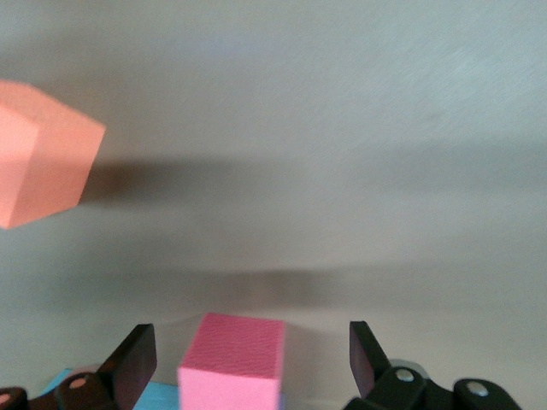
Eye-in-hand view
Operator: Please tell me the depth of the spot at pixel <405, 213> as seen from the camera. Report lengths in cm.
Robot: ~21.7 centimeters.
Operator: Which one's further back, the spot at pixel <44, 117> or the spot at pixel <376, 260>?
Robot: The spot at pixel <376, 260>.
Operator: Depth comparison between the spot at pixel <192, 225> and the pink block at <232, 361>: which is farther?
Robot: The spot at pixel <192, 225>.
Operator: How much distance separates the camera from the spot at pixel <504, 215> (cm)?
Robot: ~21.1 centimeters.
